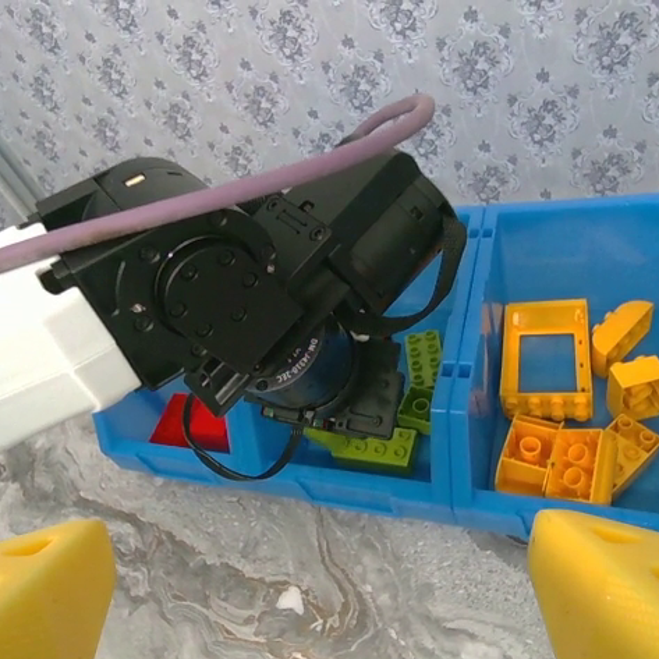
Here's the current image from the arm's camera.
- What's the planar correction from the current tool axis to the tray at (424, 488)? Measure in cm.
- Right by 7.2 cm, down by 17.2 cm
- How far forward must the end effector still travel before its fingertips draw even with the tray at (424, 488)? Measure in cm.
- Roughly 21.1 cm
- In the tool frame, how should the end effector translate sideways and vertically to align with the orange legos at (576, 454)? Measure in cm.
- Right by 17.2 cm, down by 15.2 cm
